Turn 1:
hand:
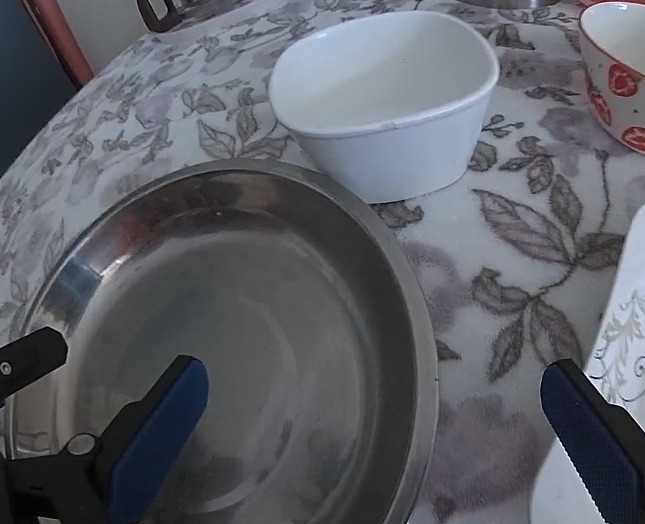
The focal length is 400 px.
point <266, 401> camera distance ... 6.6 inches
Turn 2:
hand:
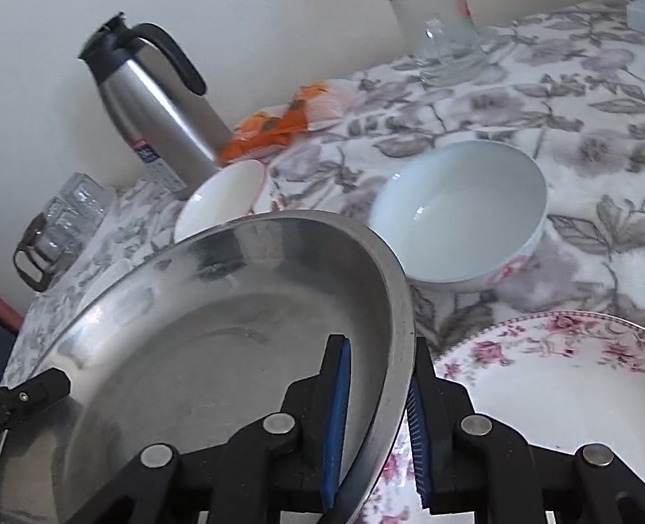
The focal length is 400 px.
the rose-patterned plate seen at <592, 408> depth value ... 6.4 inches
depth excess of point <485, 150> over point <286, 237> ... 2.3 inches
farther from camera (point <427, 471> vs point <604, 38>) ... point <604, 38>
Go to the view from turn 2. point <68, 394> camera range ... 7.7 inches
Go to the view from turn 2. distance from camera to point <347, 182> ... 15.1 inches
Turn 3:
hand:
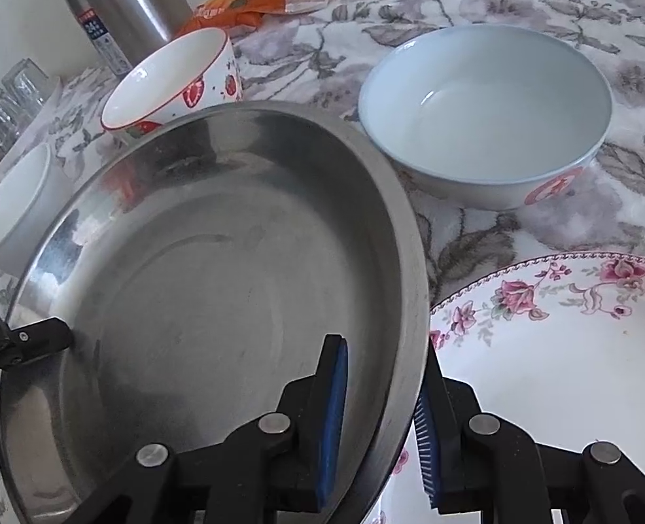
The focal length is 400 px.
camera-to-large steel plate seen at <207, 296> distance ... 7.1 inches
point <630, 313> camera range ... 4.9 inches
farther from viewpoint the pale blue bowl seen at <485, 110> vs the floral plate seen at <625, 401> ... the pale blue bowl
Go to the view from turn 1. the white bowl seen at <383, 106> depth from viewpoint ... 9.6 inches
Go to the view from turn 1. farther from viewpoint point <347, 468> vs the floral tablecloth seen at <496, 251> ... the floral tablecloth seen at <496, 251>
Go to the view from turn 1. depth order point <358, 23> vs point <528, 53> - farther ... point <528, 53>
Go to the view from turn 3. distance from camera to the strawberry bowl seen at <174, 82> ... 12.0 inches
